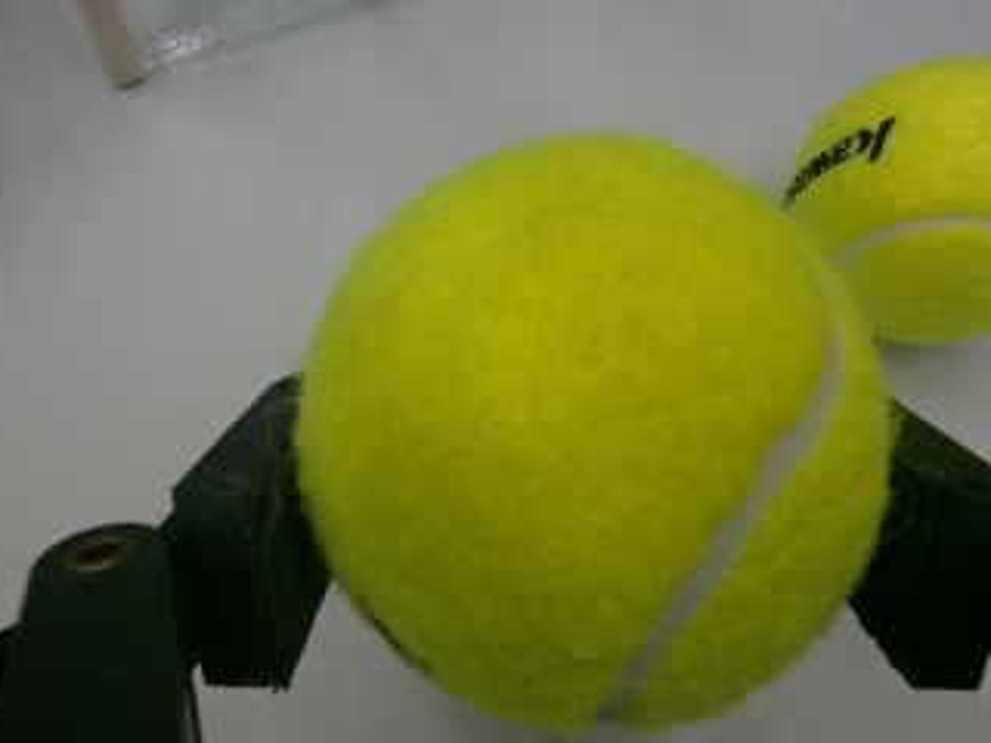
Can you estimate how wide the fuzzy yellow-green tennis ball at (596, 425) actually is?
Options: 5.3 cm | 3.4 cm
5.3 cm
From the camera, how far is the fuzzy yellow-green tennis ball at (596, 425)?
Options: 5.3 cm | 9.9 cm
5.3 cm
